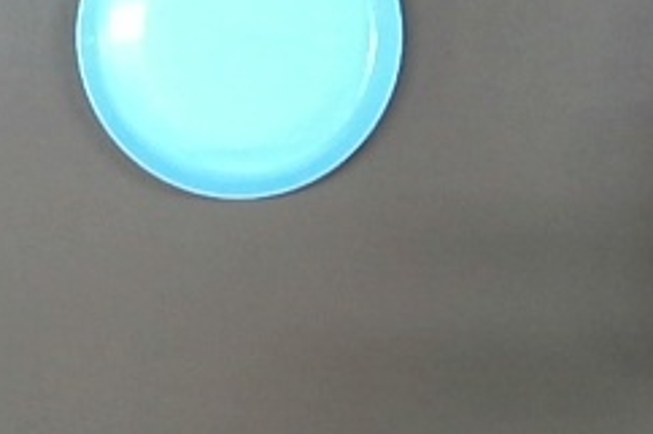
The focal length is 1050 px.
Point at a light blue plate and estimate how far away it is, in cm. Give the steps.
Position in the image: (238, 33)
Edges: (76, 36), (400, 36)
Span in pixels = 400 − 76 = 324 px
Real span ≈ 18.6 cm
Distance from the camera = focal length × real span ÷ span in pixels = 1050 × 18.6 ÷ 324 = 60.3 cm
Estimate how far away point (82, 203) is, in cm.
62.0
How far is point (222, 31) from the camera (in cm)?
61.0
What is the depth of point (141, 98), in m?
0.612
